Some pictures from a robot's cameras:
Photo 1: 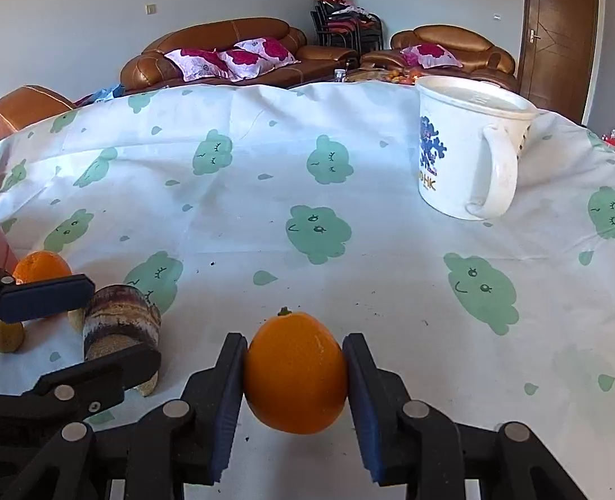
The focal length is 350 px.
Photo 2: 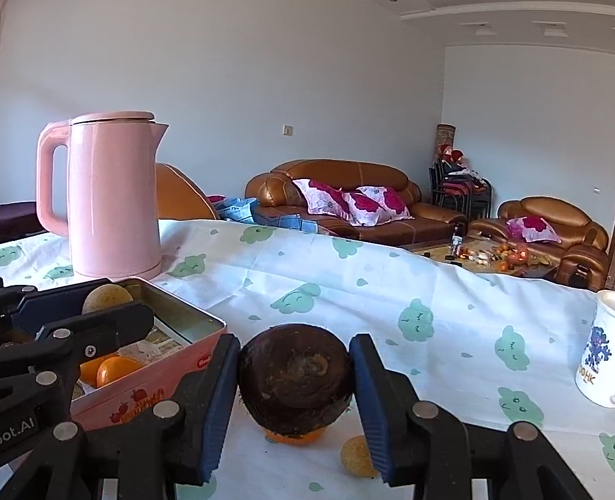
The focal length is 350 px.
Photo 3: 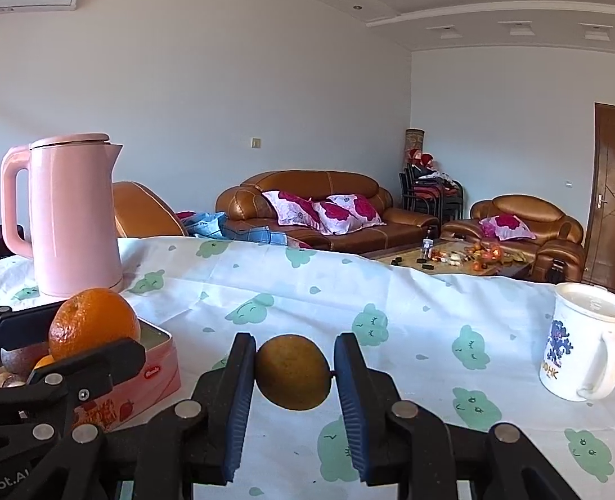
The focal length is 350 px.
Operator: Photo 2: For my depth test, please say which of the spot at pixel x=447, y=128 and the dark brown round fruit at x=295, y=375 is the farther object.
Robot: The spot at pixel x=447, y=128.
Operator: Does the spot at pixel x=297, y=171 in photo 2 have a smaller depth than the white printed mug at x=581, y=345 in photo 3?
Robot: No.
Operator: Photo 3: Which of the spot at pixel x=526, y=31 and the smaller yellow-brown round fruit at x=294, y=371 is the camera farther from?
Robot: The spot at pixel x=526, y=31.
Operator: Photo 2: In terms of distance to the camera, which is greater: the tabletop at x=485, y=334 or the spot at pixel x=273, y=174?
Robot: The spot at pixel x=273, y=174.
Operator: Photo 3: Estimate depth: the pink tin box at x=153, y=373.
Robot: Roughly 23.4 cm.
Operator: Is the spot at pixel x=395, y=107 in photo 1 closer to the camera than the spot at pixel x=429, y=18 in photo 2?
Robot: Yes.
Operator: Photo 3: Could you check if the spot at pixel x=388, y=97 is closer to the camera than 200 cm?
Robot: No.
